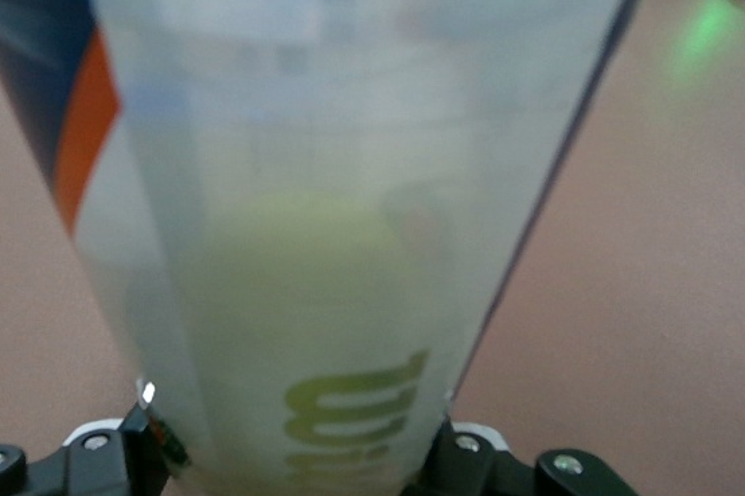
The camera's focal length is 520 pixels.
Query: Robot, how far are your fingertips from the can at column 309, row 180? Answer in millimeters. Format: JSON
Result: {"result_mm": 121}
